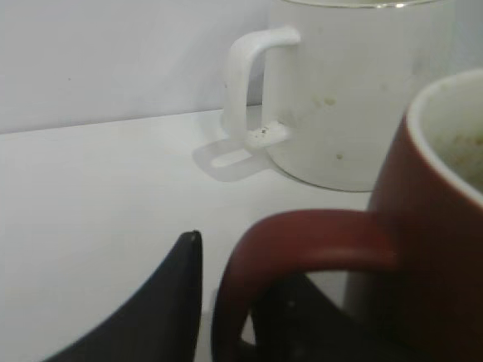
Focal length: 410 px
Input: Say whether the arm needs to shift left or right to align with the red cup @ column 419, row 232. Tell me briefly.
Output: Right for the red cup @ column 419, row 232.
